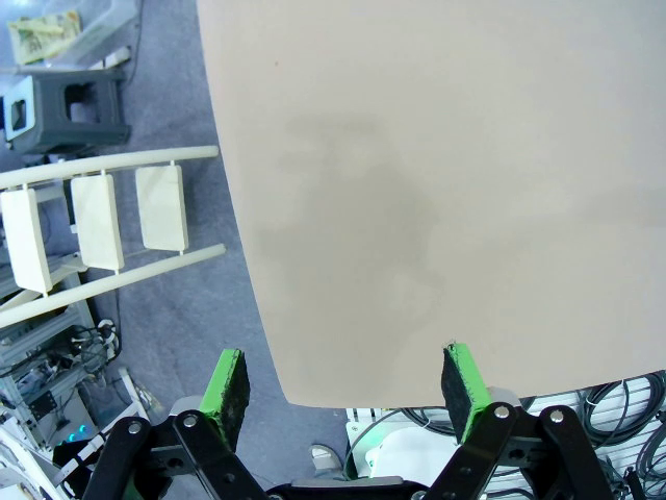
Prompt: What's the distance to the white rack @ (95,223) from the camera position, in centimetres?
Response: 103.6 cm.

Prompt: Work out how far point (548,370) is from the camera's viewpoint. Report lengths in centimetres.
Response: 33.8 cm.

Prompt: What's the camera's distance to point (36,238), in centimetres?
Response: 81.4 cm.

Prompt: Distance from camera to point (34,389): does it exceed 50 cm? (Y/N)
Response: Y.

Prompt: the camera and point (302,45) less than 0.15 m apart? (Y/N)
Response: N.

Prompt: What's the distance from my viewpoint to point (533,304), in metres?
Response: 0.323 m.

